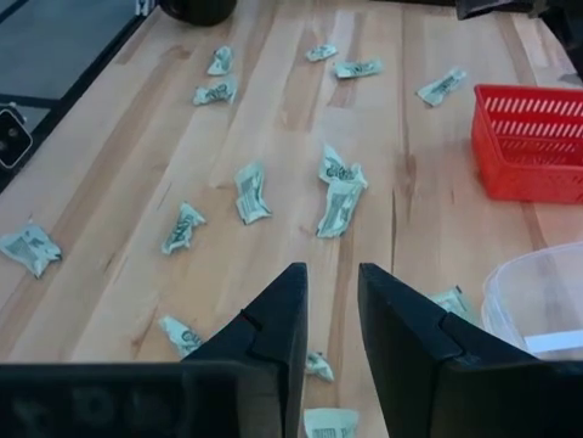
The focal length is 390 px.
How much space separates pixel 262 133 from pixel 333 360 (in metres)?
0.246

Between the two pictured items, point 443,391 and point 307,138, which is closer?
point 443,391

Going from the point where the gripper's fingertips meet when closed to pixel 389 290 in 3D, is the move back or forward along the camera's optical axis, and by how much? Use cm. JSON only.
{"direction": "back", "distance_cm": 2.1}

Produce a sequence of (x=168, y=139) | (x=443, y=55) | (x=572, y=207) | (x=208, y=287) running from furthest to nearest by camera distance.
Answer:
(x=443, y=55)
(x=168, y=139)
(x=572, y=207)
(x=208, y=287)

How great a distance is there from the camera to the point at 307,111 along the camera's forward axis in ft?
1.458

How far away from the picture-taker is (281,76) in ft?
1.597

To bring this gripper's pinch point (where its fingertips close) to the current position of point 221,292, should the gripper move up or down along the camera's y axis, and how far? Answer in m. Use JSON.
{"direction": "down", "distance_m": 0.039}

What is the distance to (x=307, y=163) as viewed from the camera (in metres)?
0.394

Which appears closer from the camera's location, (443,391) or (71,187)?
(443,391)

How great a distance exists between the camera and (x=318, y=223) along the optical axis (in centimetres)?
34.8

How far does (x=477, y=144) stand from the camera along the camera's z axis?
380mm

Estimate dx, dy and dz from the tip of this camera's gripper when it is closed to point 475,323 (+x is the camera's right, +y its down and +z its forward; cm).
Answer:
(12.2, 5.9, 18.0)

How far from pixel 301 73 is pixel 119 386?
1.626 feet

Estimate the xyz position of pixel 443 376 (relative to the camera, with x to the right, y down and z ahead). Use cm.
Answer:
(2.3, 2.4, 6.0)

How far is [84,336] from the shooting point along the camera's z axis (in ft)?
0.948

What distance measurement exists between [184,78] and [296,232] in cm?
26.7

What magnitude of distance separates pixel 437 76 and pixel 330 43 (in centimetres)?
14.9

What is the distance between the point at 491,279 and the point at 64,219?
0.364 meters

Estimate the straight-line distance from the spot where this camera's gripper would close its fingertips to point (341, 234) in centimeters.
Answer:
23.4

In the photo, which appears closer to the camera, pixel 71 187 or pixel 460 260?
pixel 460 260

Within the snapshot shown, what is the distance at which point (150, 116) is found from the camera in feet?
1.448

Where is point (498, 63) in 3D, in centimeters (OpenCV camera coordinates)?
(26.8, -20.1, 50.2)

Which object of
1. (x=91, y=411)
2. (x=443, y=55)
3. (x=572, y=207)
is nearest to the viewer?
(x=91, y=411)

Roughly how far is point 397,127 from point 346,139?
0.061 metres

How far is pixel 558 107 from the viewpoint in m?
0.384

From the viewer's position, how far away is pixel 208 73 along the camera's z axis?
49.0 cm

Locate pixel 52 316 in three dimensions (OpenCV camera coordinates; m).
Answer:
(-0.176, 0.072, 0.298)
